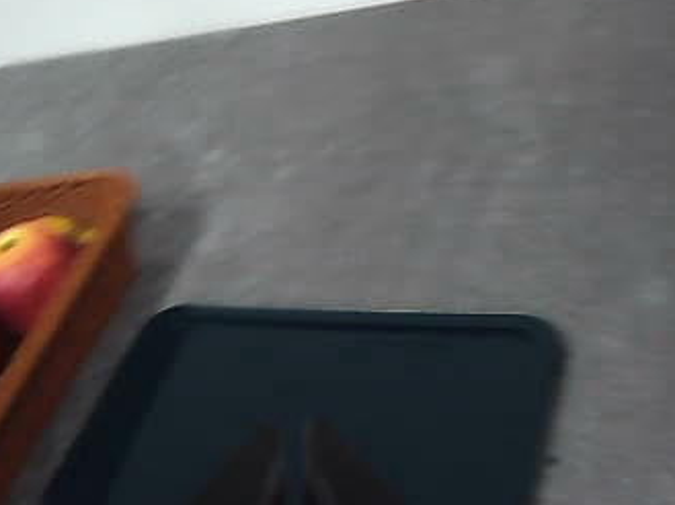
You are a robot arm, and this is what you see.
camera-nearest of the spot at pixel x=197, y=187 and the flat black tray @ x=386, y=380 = the flat black tray @ x=386, y=380
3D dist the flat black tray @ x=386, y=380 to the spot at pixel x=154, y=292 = 20 cm
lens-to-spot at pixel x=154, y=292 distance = 63 cm
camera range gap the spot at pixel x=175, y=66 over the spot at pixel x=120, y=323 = 26 cm
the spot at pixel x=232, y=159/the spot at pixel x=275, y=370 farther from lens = the spot at pixel x=232, y=159
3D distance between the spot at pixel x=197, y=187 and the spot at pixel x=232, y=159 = 4 cm
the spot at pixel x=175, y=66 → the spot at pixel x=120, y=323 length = 34 cm
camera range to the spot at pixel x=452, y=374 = 49 cm
